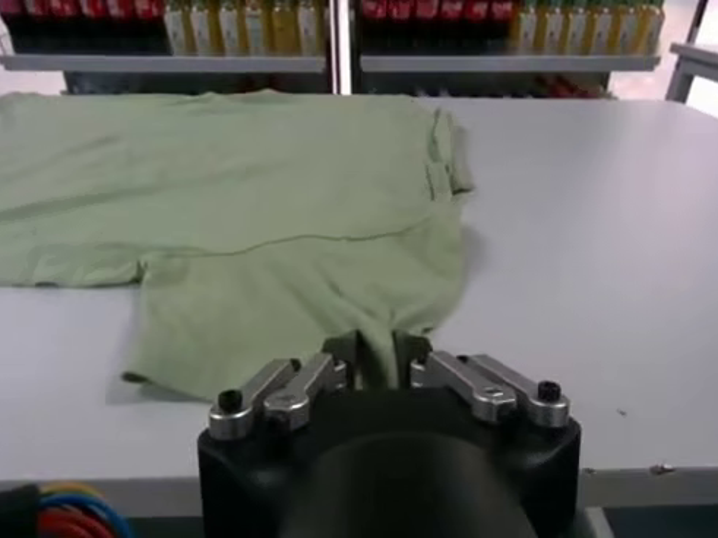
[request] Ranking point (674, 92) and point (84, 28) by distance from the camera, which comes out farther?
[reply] Point (84, 28)
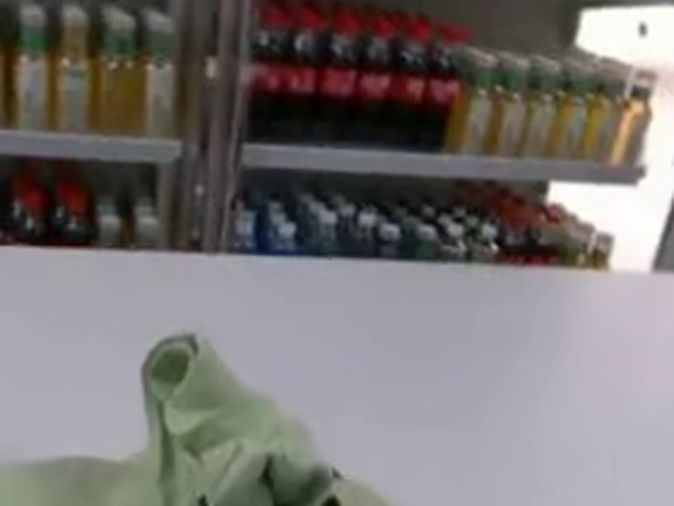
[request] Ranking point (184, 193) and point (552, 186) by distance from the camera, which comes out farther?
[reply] Point (552, 186)
